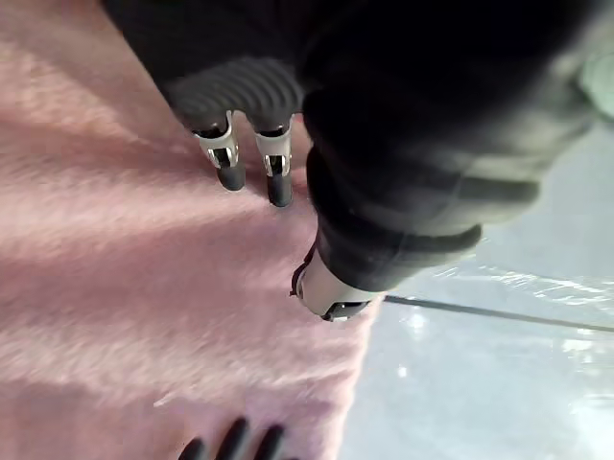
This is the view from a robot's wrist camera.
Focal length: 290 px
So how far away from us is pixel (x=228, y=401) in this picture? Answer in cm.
16.4 cm.
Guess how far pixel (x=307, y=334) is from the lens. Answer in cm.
17.4 cm.
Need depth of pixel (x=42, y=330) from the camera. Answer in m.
0.131 m.
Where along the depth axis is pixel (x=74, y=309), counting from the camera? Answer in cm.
13.5 cm.
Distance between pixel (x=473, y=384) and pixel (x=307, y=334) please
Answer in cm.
23.4 cm.
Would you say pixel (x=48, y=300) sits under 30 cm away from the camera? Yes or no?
Yes.
